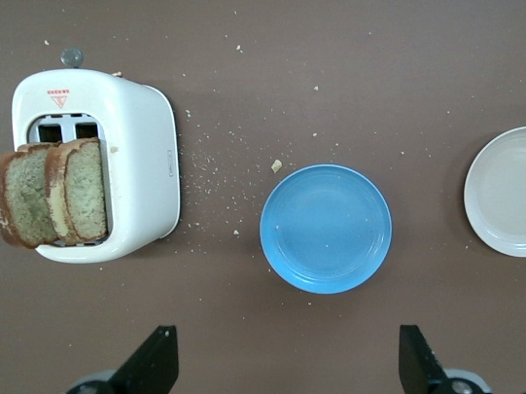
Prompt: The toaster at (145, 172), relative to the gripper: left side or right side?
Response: Left

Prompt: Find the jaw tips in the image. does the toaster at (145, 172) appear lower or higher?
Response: Higher

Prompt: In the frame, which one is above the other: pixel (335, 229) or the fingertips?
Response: Pixel (335, 229)

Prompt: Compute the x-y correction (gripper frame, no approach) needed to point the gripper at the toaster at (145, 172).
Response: 7.7 inches left / 2.3 inches up

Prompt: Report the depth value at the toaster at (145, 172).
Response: 18.0 inches

